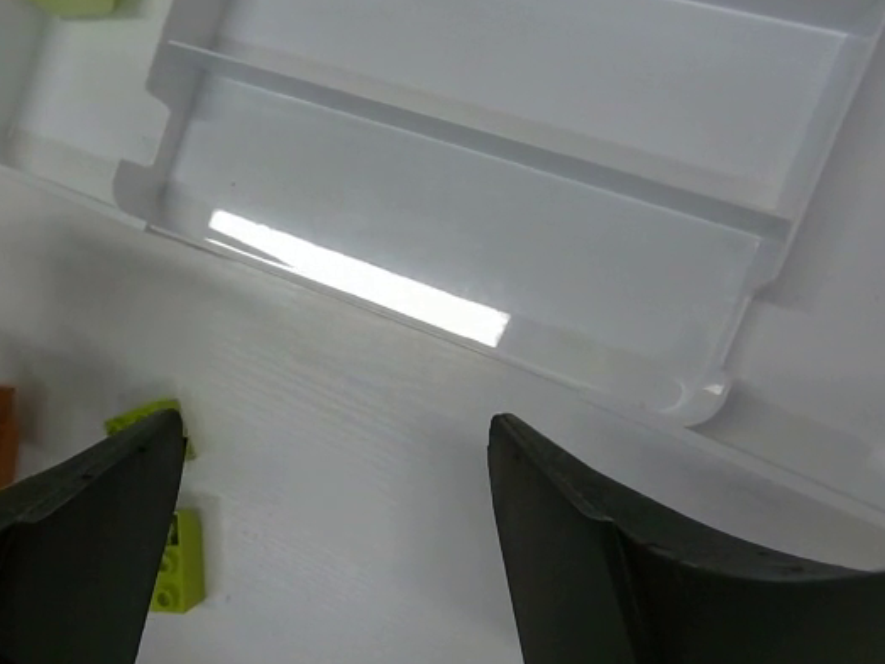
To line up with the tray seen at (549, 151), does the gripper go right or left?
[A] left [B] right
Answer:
B
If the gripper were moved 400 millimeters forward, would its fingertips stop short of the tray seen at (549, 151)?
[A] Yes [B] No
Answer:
B
